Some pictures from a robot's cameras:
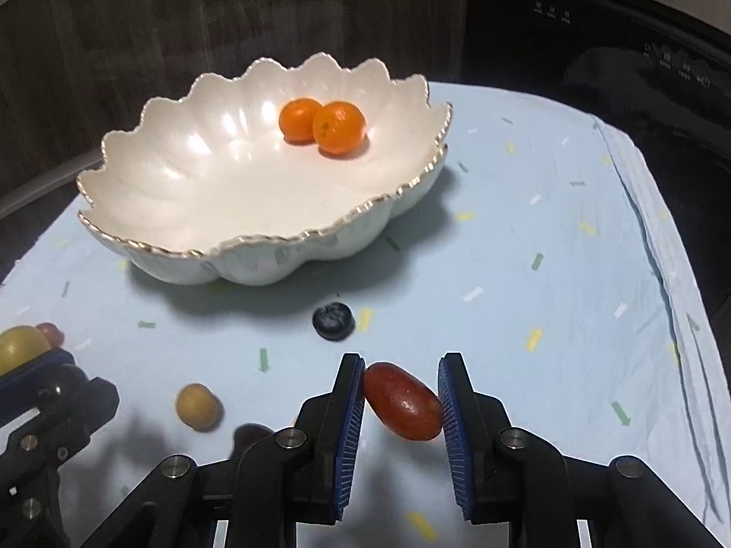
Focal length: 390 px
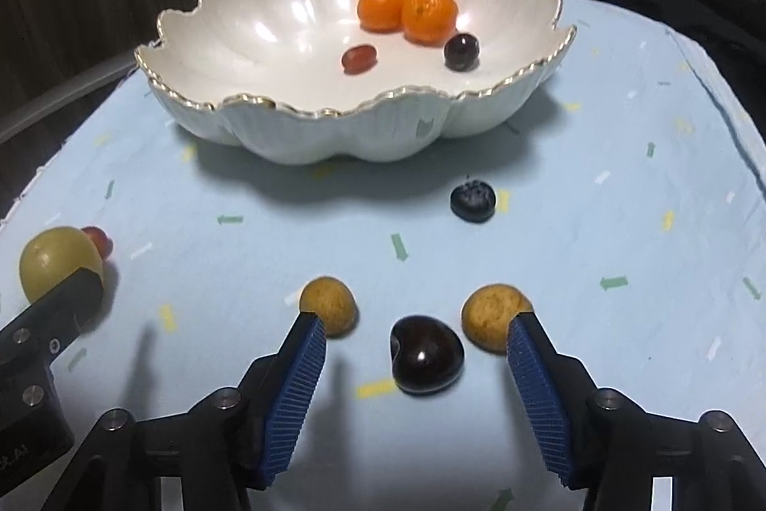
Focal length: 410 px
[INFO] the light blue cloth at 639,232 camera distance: 19.1 centimetres.
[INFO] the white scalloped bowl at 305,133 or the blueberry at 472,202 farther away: The blueberry.
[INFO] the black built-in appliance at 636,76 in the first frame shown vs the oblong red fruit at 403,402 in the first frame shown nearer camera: The oblong red fruit.
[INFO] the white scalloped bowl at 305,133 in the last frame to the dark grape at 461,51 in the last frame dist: 15.8 centimetres.
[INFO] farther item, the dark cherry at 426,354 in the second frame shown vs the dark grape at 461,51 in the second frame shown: The dark grape.
